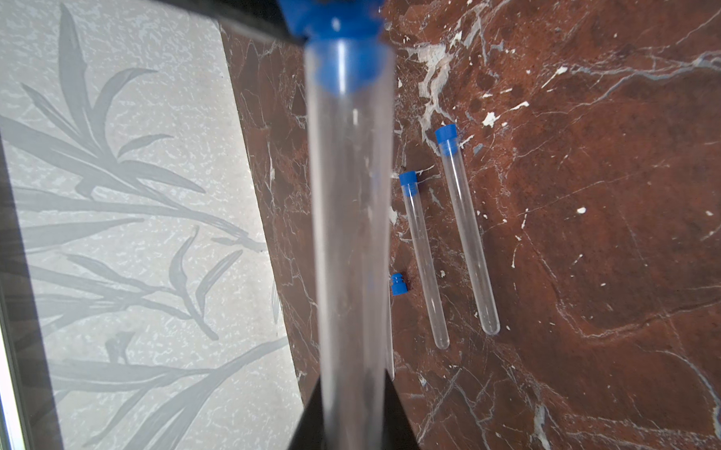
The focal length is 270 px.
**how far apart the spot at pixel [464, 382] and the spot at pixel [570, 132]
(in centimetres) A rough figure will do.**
21 centimetres

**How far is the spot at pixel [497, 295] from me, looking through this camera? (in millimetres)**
218 millimetres

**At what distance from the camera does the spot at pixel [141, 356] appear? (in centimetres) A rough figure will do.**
46 centimetres

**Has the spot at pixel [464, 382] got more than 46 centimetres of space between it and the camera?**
Nope

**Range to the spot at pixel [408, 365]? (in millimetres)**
306 millimetres

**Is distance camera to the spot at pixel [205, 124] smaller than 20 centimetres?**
Nope

